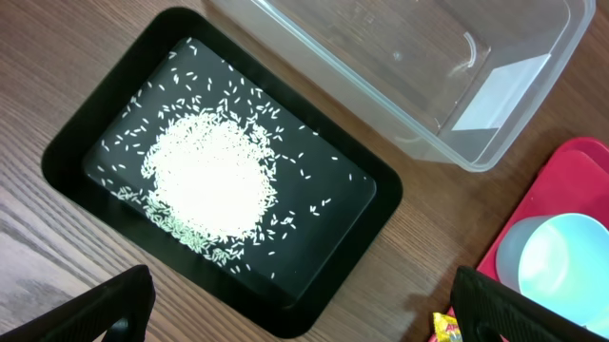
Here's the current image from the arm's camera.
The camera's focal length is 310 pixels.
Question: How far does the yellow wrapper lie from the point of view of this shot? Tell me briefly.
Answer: Relative to the camera, the yellow wrapper sits at a depth of 13.0 inches.

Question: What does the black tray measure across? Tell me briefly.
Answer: The width of the black tray is 10.7 inches.

